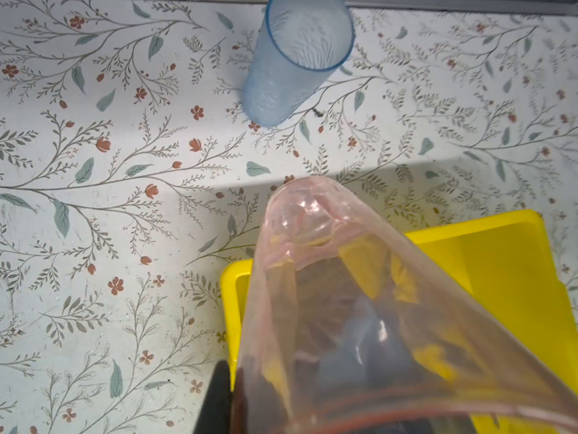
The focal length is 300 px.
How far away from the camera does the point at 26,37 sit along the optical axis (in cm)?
29.4

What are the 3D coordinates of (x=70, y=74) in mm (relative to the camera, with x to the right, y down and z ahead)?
(-254, -155, 308)

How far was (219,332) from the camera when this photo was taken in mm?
341

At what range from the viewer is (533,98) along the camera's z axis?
562 millimetres

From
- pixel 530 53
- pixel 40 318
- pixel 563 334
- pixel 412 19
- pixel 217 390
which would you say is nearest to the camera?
pixel 217 390

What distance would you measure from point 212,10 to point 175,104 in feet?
0.450

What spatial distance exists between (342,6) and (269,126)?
0.149 meters

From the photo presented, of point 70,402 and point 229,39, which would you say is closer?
point 70,402

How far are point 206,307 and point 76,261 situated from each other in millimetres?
150

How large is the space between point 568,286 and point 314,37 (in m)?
0.515

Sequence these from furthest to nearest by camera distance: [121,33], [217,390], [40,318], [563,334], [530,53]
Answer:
[530,53]
[563,334]
[121,33]
[40,318]
[217,390]

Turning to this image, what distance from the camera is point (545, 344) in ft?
1.304

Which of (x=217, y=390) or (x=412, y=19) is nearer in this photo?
(x=217, y=390)

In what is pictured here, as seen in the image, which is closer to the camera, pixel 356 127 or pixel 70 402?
pixel 70 402

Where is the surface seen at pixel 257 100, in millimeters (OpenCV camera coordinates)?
(-37, -122, 334)

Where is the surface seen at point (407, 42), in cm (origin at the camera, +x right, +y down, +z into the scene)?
(17.4, -24.8, 48.8)

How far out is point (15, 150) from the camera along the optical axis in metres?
0.280

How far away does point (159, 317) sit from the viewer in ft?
1.046

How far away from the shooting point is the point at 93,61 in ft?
1.047

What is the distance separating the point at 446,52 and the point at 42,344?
654 millimetres

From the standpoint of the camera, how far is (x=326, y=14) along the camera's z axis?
29.2 cm

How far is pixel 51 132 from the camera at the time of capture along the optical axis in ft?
0.968

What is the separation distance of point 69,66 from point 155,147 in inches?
5.24
